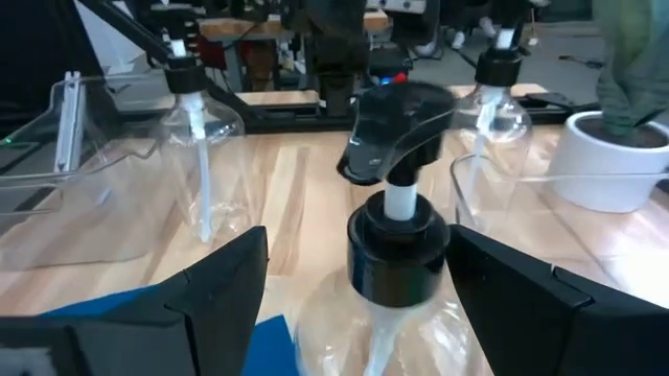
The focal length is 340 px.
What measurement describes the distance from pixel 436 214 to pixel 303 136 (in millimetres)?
438

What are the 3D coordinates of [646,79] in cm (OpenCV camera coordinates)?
(27.7, -9.3, 29.6)

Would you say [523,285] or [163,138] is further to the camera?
[163,138]

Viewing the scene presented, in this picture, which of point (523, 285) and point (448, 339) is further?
point (448, 339)

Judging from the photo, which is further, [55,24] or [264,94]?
[264,94]

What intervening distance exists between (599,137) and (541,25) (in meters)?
5.186

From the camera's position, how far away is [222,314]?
70 millimetres

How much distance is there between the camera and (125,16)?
0.450 metres

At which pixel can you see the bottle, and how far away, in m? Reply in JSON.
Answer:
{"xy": [393, 302], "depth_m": 0.098}

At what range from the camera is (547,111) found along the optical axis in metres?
0.532

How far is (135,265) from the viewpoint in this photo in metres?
0.316

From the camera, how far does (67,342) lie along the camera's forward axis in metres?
0.033

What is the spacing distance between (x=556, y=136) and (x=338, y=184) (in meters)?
0.342

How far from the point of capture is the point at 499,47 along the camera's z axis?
24.4 centimetres

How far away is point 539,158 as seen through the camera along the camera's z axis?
448 mm

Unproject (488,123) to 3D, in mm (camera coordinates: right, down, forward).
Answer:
(121, -48, 261)

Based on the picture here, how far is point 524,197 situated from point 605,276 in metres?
0.114

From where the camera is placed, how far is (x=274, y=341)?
0.783 ft
